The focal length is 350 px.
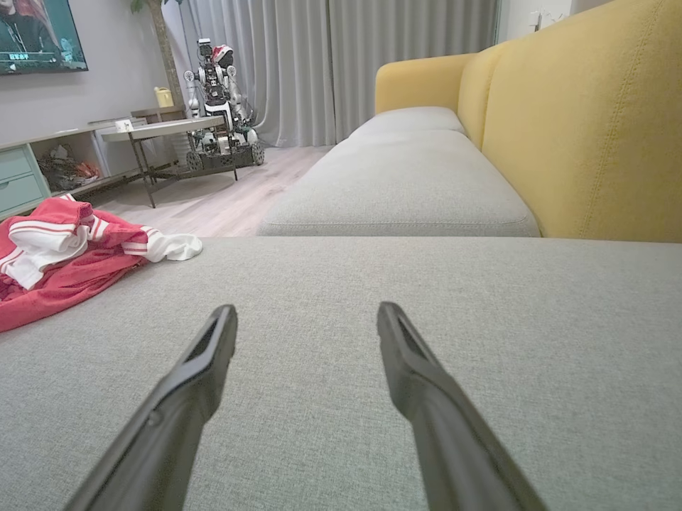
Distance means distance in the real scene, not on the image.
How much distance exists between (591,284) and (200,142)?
308.8cm

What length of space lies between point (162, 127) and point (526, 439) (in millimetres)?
2232

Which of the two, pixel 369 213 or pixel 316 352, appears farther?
pixel 369 213

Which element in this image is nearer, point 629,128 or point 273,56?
point 629,128

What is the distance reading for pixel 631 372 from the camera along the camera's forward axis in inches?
9.95

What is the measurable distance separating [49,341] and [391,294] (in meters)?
0.342

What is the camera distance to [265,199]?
2035 millimetres

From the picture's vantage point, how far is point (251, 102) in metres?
3.620

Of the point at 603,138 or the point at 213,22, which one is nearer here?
the point at 603,138

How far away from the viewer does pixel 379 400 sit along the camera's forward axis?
24.0 centimetres

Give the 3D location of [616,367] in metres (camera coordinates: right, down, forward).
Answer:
(0.185, 0.076, 0.257)

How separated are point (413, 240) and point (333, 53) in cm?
335.2

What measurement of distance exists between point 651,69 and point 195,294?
1.961 ft

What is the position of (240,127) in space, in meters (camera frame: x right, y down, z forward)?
(-0.833, -1.065, 2.865)

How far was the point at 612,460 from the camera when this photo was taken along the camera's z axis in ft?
0.654

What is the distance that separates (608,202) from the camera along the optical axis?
524mm

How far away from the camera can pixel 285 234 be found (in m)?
0.697

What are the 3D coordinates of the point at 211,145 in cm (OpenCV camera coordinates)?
(-109.9, -93.3, 290.6)

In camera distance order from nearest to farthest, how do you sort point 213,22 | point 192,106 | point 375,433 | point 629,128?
point 375,433 < point 629,128 < point 192,106 < point 213,22

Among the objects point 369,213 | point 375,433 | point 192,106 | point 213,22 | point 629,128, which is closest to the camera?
point 375,433

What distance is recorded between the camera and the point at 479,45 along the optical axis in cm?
301.8

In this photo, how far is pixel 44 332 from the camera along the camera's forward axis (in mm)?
332

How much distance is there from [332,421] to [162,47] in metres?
3.685
